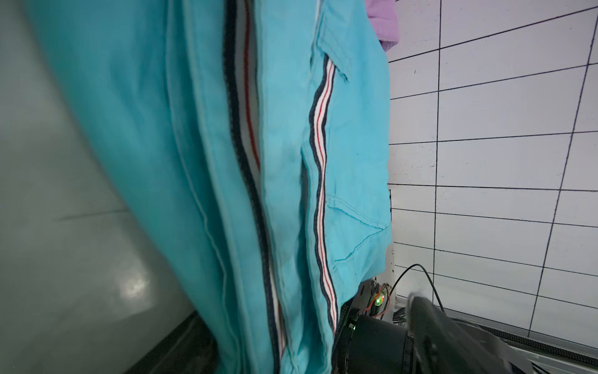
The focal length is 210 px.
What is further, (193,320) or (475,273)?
(475,273)

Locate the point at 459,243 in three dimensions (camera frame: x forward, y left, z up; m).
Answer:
(0.463, -0.361, -0.118)

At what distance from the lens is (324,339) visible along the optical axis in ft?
0.22

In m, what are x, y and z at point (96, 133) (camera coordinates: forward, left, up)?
(0.057, 0.054, 0.013)

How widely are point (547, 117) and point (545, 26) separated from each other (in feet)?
0.41

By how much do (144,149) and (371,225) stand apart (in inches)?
7.95

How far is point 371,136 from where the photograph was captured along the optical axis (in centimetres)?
20.0

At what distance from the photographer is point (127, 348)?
68 mm

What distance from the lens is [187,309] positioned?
0.09m

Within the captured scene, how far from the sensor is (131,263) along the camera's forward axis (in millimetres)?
68

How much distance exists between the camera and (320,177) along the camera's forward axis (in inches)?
4.52

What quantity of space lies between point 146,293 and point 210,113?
0.200 ft

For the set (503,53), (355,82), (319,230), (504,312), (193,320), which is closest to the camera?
(193,320)

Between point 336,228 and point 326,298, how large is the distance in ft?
0.17

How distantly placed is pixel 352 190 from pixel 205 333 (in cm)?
13.2

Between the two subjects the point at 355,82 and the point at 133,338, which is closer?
the point at 133,338

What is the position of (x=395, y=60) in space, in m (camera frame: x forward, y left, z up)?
(0.416, -0.195, 0.239)

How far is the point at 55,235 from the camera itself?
0.178 ft

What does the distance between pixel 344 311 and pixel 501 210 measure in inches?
15.93

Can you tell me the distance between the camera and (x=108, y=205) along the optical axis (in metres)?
0.06

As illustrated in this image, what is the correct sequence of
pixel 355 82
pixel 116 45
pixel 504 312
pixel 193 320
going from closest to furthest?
pixel 116 45
pixel 193 320
pixel 355 82
pixel 504 312

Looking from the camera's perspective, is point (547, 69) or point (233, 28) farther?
point (547, 69)

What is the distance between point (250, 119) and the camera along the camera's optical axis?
0.07m
